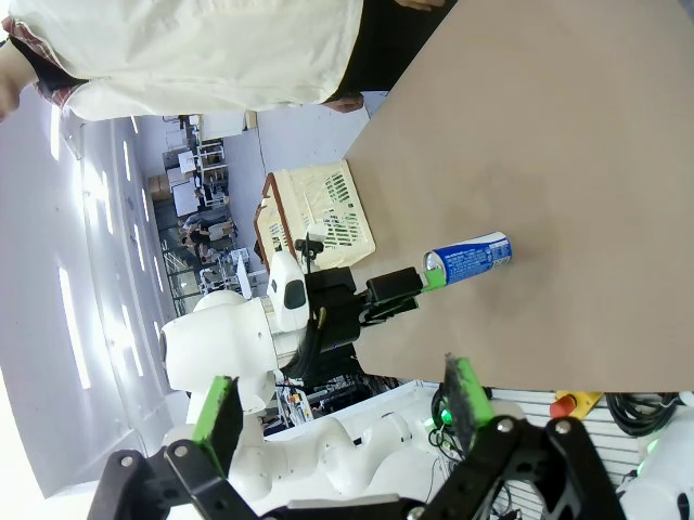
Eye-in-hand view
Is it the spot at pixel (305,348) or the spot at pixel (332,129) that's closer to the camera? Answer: The spot at pixel (305,348)
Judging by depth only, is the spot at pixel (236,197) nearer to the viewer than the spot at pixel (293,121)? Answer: No
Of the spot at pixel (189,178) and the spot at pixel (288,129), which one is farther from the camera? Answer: The spot at pixel (189,178)
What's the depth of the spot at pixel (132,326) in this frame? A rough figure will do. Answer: 4.7 metres
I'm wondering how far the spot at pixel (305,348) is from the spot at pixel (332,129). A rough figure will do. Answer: 2.7 metres
